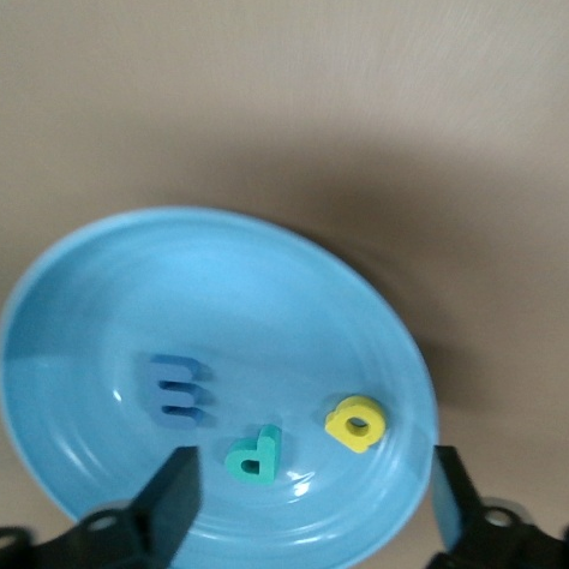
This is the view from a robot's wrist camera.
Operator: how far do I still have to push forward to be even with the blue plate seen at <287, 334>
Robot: 0.053 m
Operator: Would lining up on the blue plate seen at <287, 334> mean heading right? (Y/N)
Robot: N
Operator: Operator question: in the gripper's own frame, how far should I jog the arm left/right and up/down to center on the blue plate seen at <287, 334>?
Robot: left by 0.017 m, up by 0.036 m
